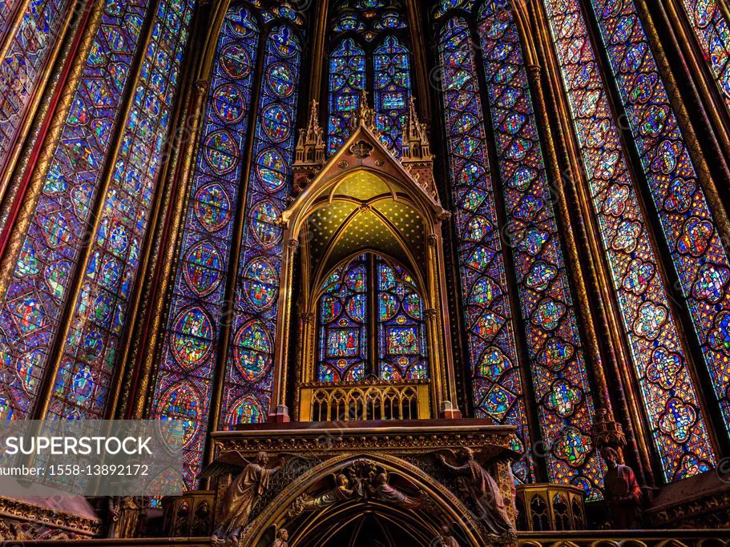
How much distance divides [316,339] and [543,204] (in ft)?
15.2

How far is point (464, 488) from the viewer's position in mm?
6494

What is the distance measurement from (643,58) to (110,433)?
9.81 meters

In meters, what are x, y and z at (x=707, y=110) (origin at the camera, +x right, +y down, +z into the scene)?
(4.19, -2.00, 8.36)

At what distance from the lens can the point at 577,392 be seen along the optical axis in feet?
33.2

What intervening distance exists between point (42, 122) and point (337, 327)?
230 inches

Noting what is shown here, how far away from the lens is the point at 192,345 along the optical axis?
11.7 meters

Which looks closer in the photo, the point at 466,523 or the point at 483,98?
the point at 466,523

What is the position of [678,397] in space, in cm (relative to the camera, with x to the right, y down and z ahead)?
(387, 153, 844)

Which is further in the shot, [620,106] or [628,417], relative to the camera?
[620,106]

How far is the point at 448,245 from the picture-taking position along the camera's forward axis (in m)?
12.8

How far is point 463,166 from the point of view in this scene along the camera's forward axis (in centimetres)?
1364

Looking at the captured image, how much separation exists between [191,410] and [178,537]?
4827 mm

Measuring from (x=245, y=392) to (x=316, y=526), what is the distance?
5153 millimetres

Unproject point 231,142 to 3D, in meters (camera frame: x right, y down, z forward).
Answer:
(-2.77, -2.70, 14.04)

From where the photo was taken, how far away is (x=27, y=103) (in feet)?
32.0

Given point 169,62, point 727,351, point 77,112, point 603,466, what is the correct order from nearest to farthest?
1. point 727,351
2. point 603,466
3. point 77,112
4. point 169,62

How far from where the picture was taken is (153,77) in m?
13.3

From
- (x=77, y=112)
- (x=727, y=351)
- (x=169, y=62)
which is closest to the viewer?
(x=727, y=351)

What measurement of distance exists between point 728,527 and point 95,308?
9.03 metres

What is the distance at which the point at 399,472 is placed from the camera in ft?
21.7

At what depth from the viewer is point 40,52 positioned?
10279 mm
